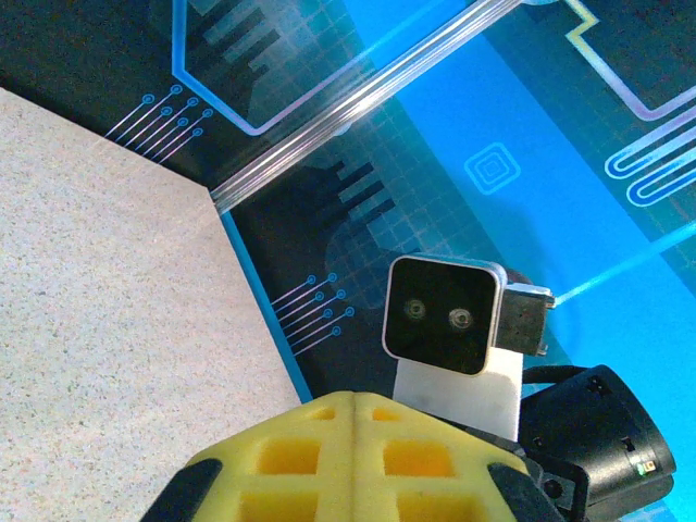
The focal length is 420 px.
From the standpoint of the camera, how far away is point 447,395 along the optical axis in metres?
0.164

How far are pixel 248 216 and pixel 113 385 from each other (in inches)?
20.81

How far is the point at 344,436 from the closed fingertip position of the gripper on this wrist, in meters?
0.023

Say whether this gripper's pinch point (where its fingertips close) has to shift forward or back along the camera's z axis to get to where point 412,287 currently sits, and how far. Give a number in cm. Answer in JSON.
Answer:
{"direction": "forward", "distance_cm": 7.0}

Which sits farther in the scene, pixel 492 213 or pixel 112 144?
pixel 492 213

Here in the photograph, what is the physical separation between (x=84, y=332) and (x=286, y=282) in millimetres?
443

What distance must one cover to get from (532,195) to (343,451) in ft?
2.357

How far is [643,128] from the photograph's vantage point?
0.656 m

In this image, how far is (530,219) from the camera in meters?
0.695

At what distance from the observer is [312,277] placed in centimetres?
81.5

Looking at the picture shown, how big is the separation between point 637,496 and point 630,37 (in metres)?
0.752

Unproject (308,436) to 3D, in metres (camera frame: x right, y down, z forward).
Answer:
(-0.007, 0.029, 0.071)

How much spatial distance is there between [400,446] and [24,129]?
1.974 ft

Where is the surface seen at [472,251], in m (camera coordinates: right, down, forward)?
(0.212, -0.015, 0.720)

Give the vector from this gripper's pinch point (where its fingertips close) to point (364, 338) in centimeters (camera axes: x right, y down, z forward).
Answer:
(2.9, 10.6, 66.5)

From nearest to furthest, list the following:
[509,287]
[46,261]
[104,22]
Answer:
[509,287]
[46,261]
[104,22]

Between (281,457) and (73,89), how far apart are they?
25.94 inches

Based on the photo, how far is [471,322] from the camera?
0.503ft

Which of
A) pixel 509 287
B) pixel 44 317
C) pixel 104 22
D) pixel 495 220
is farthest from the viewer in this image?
pixel 495 220

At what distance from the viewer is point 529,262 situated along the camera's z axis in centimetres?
68.5

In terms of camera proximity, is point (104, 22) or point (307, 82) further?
point (307, 82)

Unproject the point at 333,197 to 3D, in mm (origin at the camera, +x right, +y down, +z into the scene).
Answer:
(-28, -123, 829)

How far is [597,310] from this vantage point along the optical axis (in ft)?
2.097

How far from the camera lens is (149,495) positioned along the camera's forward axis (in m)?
0.378

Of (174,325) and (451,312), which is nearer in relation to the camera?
(451,312)

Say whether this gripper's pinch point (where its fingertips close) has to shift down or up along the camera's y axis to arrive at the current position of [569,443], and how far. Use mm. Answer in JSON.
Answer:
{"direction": "down", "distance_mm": 53}

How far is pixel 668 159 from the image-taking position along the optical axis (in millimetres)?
637
